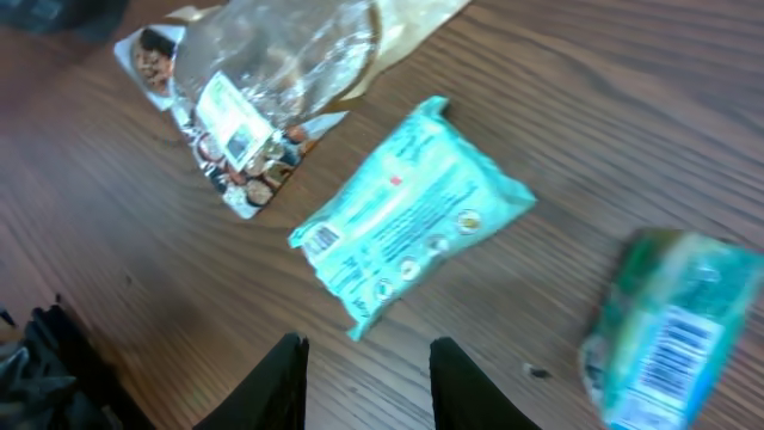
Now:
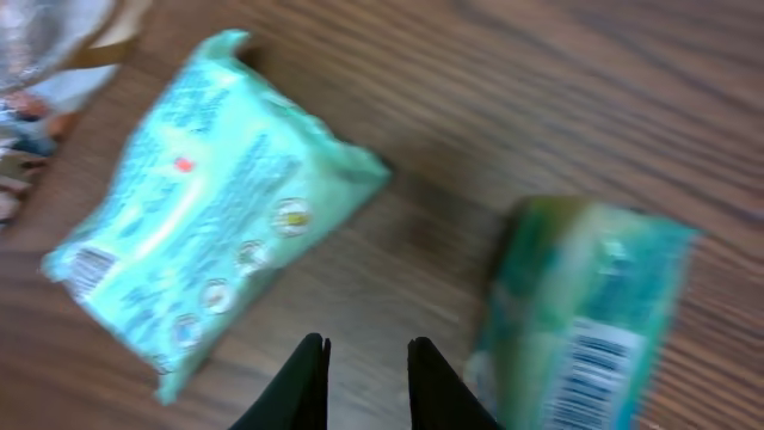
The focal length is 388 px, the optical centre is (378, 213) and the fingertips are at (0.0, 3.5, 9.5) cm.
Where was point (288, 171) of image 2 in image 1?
[469, 191]
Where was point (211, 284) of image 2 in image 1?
[406, 260]
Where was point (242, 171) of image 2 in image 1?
[437, 188]
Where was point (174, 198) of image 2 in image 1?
[386, 201]
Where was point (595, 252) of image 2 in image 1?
[688, 263]
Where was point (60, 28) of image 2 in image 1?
[322, 89]
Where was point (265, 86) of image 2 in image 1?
[457, 134]
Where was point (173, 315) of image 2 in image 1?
[377, 277]
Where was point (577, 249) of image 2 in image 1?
[674, 260]
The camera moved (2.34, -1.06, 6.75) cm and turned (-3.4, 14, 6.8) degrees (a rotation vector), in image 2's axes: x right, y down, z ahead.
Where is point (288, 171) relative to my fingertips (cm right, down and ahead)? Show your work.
Same point in image 1: (469, 191)
Lens distortion: small
With the camera's turn undone = (469, 191) rotated by (3.4, -14, -6.8) degrees = (368, 164)
Parallax in x = 368 - 288 = 80 px
Pixels from centre = 368 - 378 = -10 px
Depth = (focal length × move right - pixels from centre × move ahead) / parallax = (388 × 2.34 - (-10) × 6.75) / 80 = (907.92 - (-67.5)) / 80 = 975.42 / 80 = 12.2 cm
Right of the camera = (x - centre x) × depth / focal length = (288 - 378) × 12.2 / 388 = -2.8 cm
Down from the camera = (y - centre y) × depth / focal length = (171 - 213) × 12.2 / 388 = -1.3 cm
From the fingertips = (right, down, depth) - fingertips = (-2.8, -1.3, 12.2) - (0.0, 3.5, 9.5) = (-2.8, -4.8, 2.7) cm
Would closing now pinch that exact spot? no
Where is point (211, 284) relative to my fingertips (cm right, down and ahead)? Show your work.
Same point in image 1: (406, 260)
Lens distortion: small
With the camera's turn undone = (406, 260) rotated by (3.4, -14, -6.8) degrees = (315, 239)
Parallax in x = 315 - 211 = 104 px
Pixels from centre = 315 - 378 = -63 px
Depth = (focal length × move right - pixels from centre × move ahead) / parallax = (388 × 2.34 - (-63) × 6.75) / 104 = (907.92 - (-425.25)) / 104 = 1333.17 / 104 = 12.8 cm
Right of the camera = (x - centre x) × depth / focal length = (211 - 378) × 12.8 / 388 = -5.5 cm
Down from the camera = (y - centre y) × depth / focal length = (284 - 213) × 12.8 / 388 = 2.3 cm
From the fingertips = (right, down, depth) - fingertips = (-5.5, 2.3, 12.8) - (0.0, 3.5, 9.5) = (-5.5, -1.2, 3.3) cm
Would closing now pinch that exact spot? no
